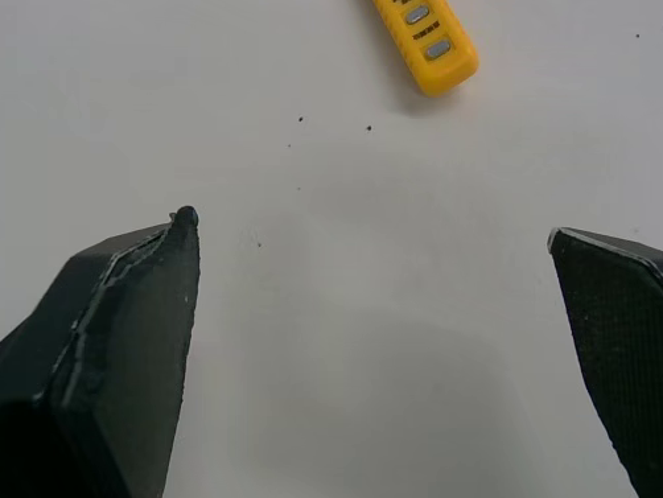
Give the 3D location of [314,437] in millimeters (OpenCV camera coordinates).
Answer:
(-4, 43, 116)

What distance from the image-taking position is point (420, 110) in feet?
0.503

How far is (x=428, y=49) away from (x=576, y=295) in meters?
0.093

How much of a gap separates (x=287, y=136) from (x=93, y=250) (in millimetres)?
93

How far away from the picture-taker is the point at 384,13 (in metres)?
0.163

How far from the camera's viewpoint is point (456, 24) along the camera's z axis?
0.152m

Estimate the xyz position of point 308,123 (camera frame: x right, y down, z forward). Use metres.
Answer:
(-0.007, -0.038, 0.159)

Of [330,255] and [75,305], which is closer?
[75,305]

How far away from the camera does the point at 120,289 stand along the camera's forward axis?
0.065 meters

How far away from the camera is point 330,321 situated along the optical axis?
0.429ft

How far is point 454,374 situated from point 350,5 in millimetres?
124

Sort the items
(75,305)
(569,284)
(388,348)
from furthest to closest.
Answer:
(388,348) → (569,284) → (75,305)

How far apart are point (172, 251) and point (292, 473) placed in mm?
59

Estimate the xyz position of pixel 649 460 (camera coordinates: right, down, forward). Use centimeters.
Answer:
(4.4, 2.9, 6.9)

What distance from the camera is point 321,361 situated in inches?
4.95

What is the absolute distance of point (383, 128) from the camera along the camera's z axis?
0.154m

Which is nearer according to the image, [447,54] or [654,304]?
[654,304]

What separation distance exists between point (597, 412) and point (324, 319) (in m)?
0.067

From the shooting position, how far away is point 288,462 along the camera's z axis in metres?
0.114

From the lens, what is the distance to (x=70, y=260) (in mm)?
71

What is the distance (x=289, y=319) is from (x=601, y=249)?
7.6 centimetres

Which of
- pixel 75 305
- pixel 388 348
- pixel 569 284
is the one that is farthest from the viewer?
pixel 388 348

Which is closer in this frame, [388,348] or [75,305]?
[75,305]
